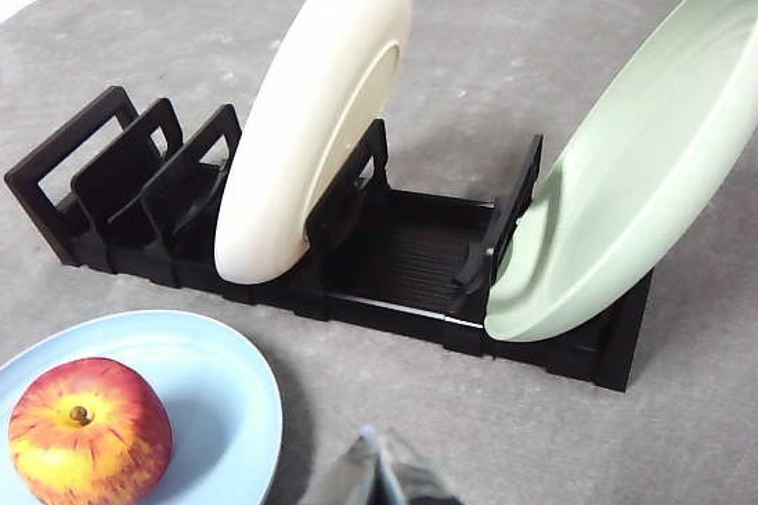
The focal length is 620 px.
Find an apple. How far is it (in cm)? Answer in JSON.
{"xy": [89, 437], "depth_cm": 28.1}
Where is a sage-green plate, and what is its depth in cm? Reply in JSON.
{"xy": [638, 165], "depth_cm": 33.3}
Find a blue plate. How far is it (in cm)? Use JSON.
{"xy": [223, 414], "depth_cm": 35.0}
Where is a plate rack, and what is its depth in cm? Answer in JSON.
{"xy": [396, 269], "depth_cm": 41.3}
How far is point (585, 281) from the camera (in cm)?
23.3
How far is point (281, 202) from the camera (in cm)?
29.2
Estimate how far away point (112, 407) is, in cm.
29.0
